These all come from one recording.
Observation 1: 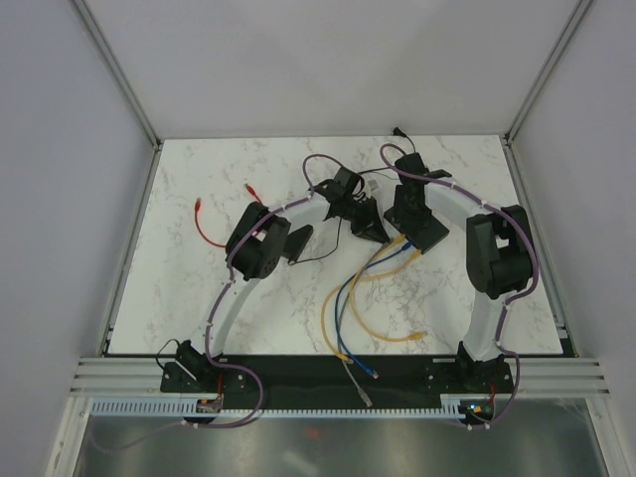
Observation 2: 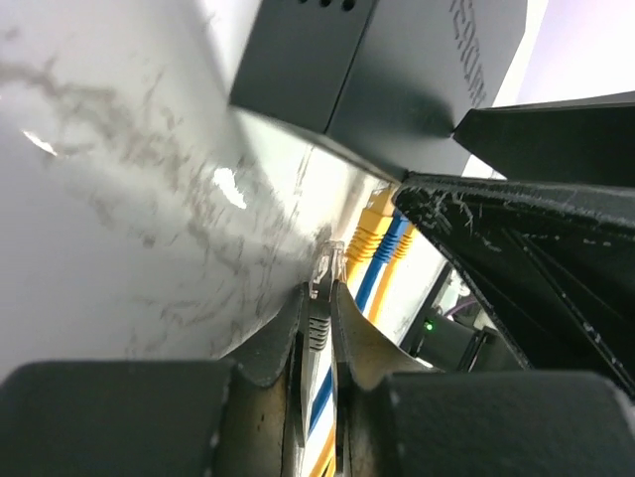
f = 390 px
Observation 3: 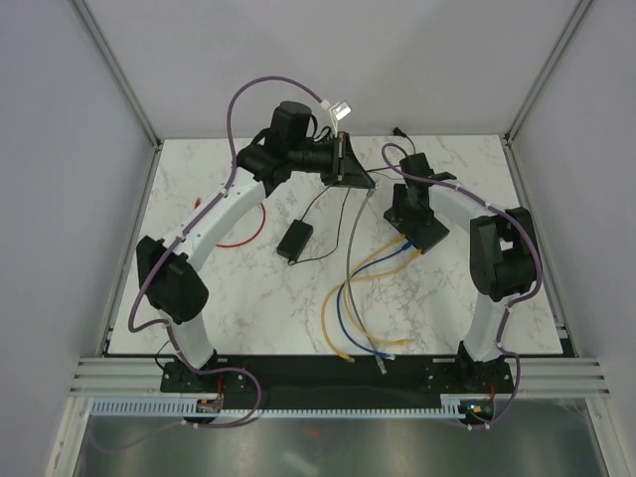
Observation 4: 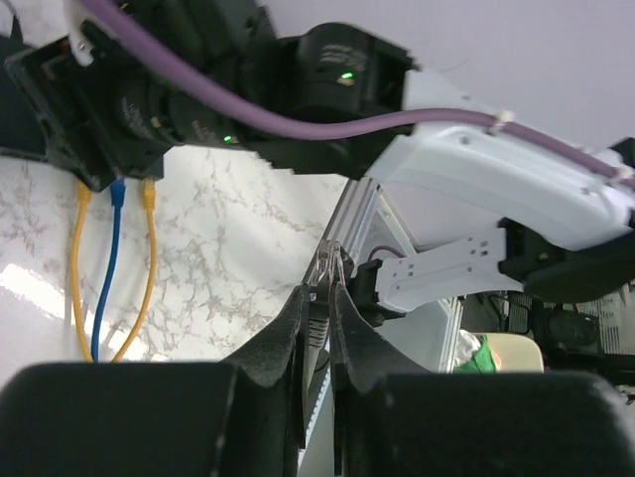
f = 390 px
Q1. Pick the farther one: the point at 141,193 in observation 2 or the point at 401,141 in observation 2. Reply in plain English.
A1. The point at 401,141 in observation 2 is further away.

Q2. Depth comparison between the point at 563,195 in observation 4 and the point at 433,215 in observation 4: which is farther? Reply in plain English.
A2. The point at 433,215 in observation 4, by depth.

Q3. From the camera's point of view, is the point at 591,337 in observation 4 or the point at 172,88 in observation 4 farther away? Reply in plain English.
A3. The point at 591,337 in observation 4, it's more distant.

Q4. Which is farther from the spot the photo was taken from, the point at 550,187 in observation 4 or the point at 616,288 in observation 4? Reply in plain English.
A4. The point at 616,288 in observation 4 is deeper.

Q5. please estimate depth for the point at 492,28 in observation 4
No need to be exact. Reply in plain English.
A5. Around 534 mm.

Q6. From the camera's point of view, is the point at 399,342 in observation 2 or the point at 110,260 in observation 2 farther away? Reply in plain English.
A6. The point at 399,342 in observation 2 is further.

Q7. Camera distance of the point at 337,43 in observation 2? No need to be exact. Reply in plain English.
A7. 69 mm, roughly.

